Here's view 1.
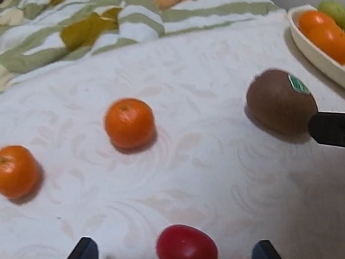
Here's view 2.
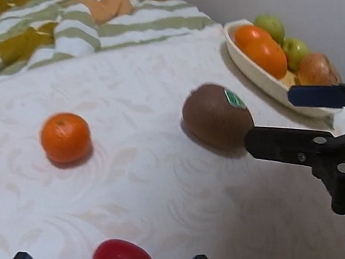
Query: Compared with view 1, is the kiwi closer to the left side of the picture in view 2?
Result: yes
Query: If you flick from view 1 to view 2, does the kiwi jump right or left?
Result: left
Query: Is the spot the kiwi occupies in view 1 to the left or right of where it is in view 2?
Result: right
